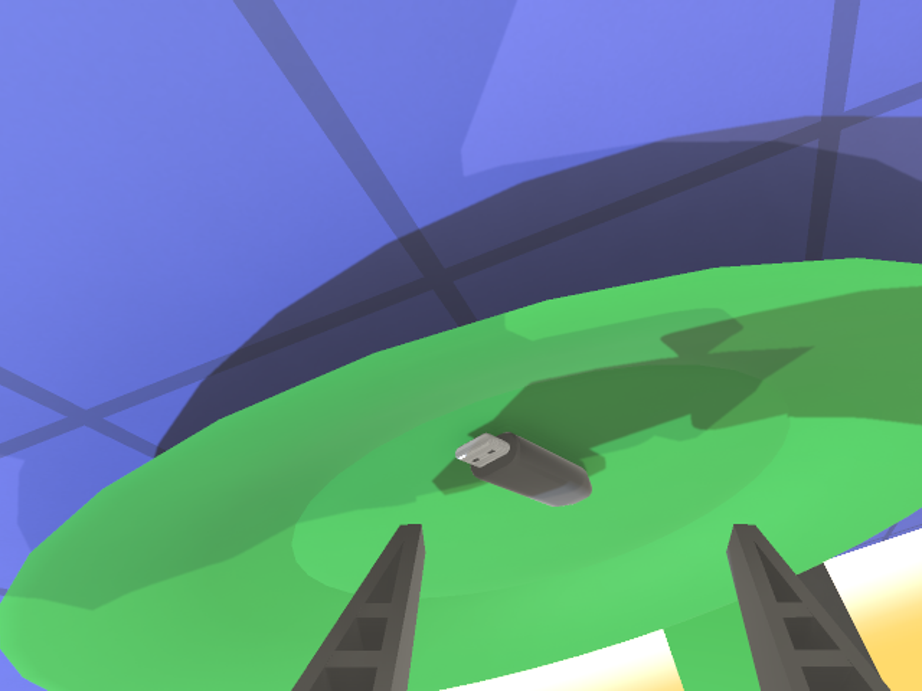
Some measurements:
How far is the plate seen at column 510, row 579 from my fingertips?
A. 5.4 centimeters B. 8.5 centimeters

B

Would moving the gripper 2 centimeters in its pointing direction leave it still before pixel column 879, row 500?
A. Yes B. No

A

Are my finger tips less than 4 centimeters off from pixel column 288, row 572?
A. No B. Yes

A

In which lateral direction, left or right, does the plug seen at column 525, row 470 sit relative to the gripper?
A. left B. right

A

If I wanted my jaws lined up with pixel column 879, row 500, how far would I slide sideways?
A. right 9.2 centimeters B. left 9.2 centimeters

A

